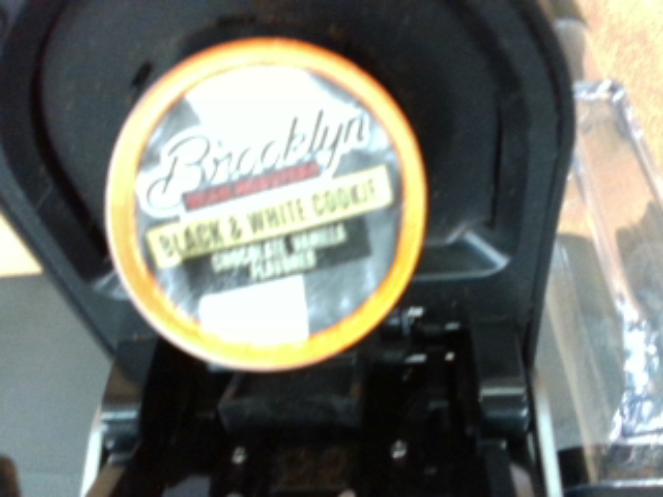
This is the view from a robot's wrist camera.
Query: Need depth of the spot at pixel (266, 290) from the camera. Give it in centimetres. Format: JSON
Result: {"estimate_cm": 10.0}
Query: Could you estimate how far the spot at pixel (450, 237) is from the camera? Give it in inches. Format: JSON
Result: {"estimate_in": 6.0}
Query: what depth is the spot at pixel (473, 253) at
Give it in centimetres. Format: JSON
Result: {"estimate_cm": 15.0}
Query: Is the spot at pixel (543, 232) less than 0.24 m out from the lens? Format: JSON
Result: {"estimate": true}
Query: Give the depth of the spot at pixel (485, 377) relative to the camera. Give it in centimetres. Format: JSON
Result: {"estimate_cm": 15.5}
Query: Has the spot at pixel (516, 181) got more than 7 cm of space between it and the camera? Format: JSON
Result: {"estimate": true}
